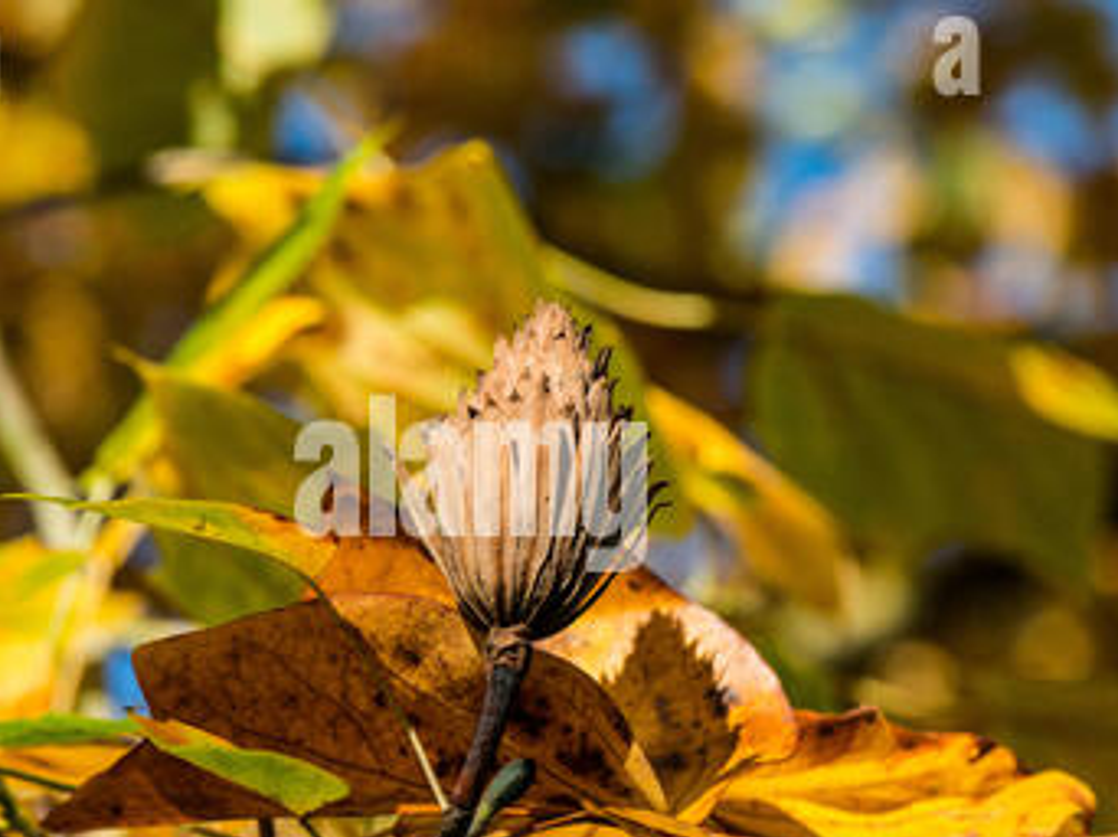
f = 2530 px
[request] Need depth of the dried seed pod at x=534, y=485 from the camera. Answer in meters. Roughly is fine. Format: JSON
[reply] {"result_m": 0.40}
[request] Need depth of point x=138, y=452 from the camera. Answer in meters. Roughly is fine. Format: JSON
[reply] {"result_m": 0.59}
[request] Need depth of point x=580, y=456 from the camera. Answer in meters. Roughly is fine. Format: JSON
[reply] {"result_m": 0.40}
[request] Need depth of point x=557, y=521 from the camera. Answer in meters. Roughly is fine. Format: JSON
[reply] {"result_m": 0.41}
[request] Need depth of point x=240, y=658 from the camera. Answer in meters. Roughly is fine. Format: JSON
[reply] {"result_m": 0.44}
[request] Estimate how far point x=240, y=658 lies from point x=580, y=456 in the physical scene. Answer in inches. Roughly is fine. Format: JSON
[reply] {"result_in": 3}
